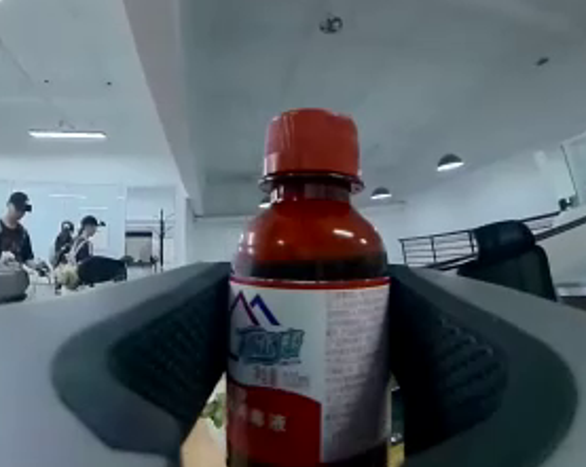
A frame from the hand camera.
Q1. Length of the straight line joining the spot at [375, 15] and the spot at [81, 47], in feet? Digits only.
A1. 12.1

Q2. In the actual world, the spot at [561, 279] is how far from the spot at [257, 110], in feet? Digits only.
A2. 16.1

Q3. How far from the camera would you say the spot at [561, 279] is, in feet? Digits only.
A3. 4.9

Q4. Find the depth of the spot at [257, 110]. Measure in feet. Digits only.
A4. 17.2

Q5. Using depth, how far is the spot at [468, 77] from the spot at [561, 180], in feet? Digits only.
A5. 9.4

